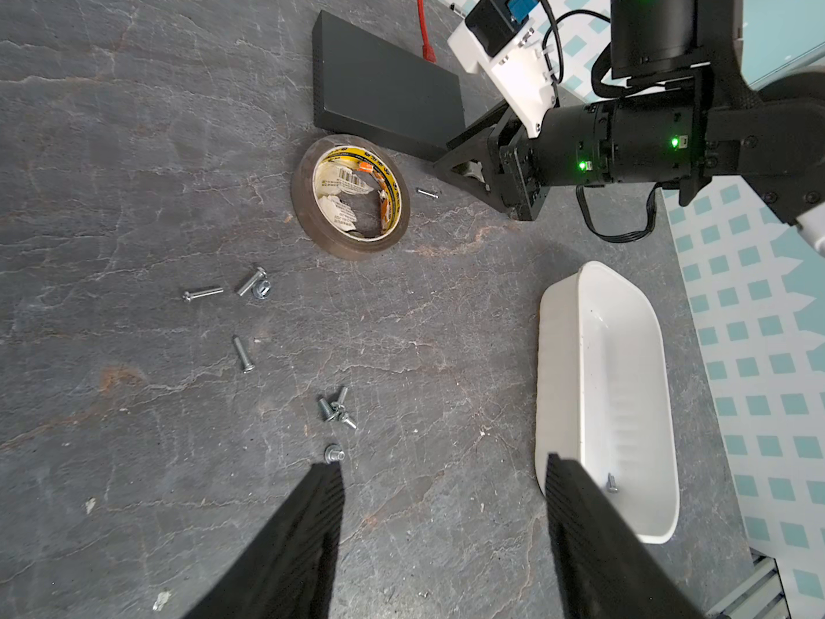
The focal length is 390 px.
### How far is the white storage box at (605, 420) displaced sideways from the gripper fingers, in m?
Looks like 0.197 metres to the right.

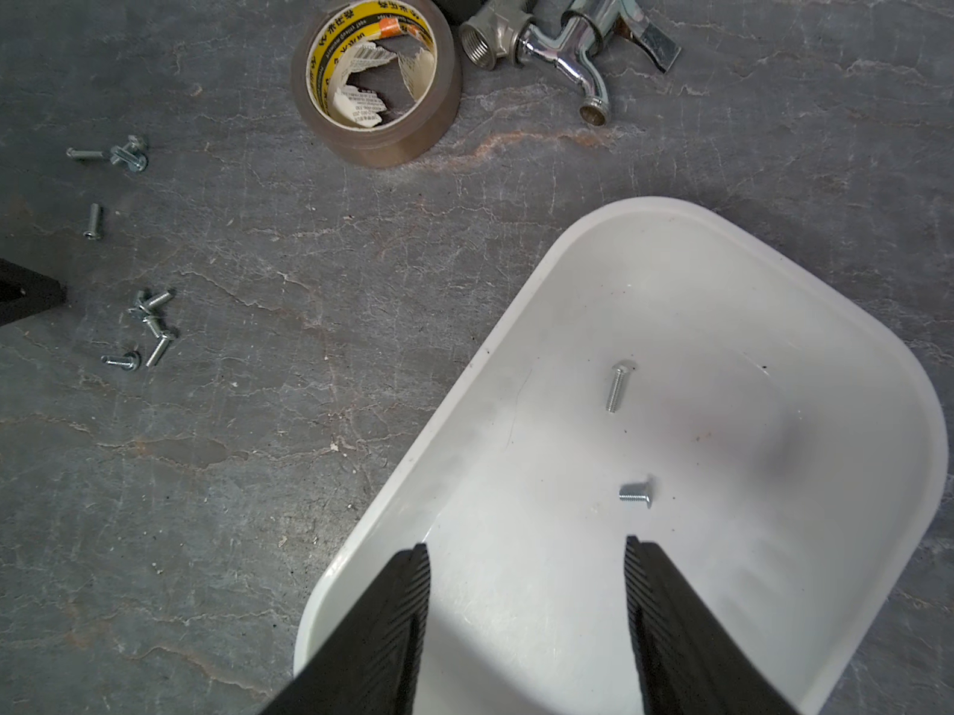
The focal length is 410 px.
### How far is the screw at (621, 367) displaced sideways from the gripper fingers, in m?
Looks like 0.049 metres to the right.

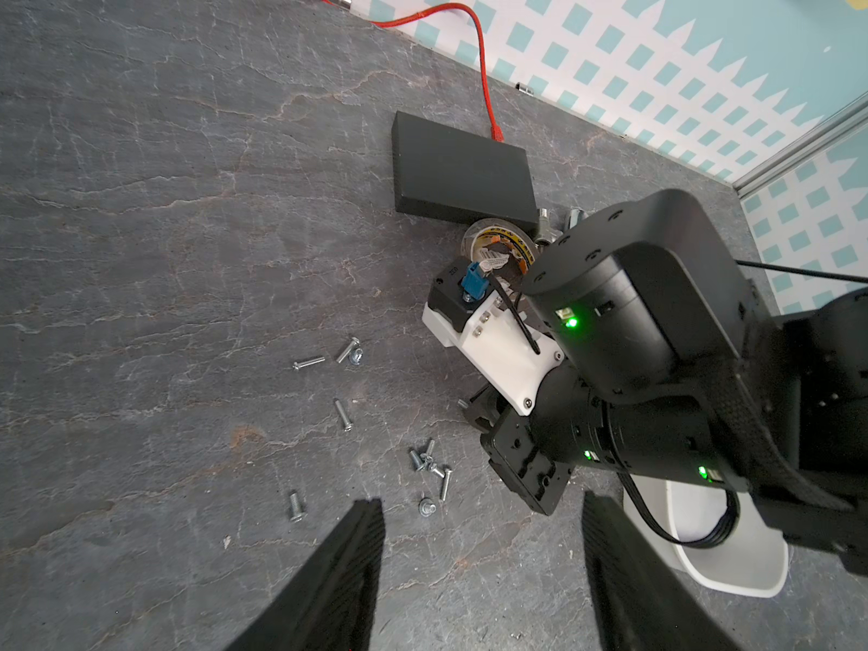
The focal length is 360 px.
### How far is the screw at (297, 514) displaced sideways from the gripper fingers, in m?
Looks like 0.118 metres to the left.

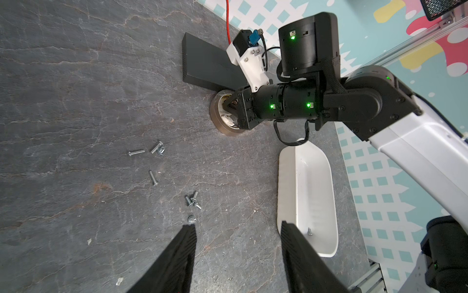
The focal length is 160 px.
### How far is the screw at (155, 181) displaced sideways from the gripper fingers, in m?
Looks like 0.126 metres to the left.

